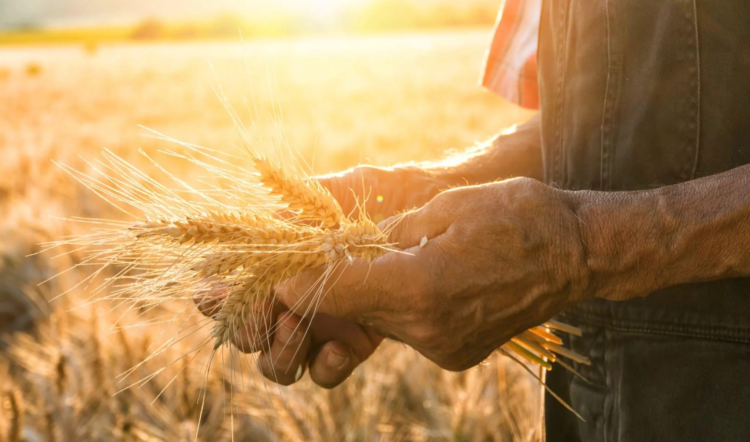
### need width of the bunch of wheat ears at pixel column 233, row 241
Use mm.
136 mm

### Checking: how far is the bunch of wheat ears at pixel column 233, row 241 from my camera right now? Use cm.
56.4 cm

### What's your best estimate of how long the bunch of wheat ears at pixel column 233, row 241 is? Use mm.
330 mm

